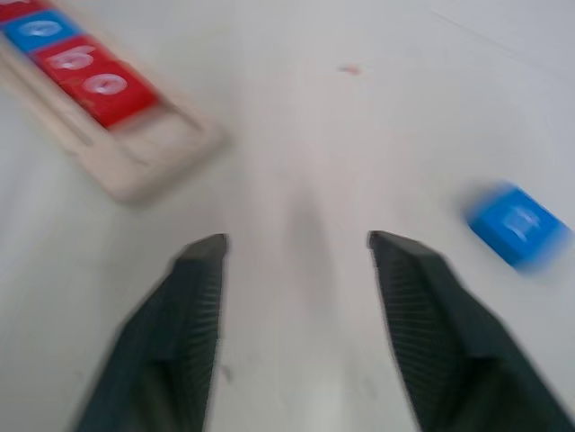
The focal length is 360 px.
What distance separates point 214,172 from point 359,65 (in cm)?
13.5

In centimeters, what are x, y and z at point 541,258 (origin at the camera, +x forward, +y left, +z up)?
(16.2, -12.0, -2.0)

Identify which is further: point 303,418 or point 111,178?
point 111,178

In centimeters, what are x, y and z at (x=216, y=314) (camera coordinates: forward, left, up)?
(8.2, 1.5, -2.3)

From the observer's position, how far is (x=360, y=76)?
23.6cm

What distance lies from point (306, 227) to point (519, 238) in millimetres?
98

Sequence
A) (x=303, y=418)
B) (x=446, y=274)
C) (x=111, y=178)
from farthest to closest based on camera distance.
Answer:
1. (x=111, y=178)
2. (x=303, y=418)
3. (x=446, y=274)

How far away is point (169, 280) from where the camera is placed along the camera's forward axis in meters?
0.073

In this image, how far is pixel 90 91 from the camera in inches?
7.23

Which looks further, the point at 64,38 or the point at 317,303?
the point at 64,38

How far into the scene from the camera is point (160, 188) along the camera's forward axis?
0.572 ft

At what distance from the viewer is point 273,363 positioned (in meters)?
0.131

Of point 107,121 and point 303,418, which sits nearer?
point 303,418

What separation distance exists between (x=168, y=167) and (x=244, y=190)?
4.0 cm

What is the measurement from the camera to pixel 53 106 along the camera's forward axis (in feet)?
0.599

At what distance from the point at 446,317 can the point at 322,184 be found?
12.6 cm

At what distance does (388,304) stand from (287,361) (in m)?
0.058

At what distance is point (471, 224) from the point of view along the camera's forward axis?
0.566 ft

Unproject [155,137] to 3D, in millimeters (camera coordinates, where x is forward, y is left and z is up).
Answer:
(184, 66, 41)

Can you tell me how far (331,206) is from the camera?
0.177m

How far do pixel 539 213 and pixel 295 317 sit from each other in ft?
0.428

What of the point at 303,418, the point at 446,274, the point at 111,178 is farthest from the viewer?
the point at 111,178

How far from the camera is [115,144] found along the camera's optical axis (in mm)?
179
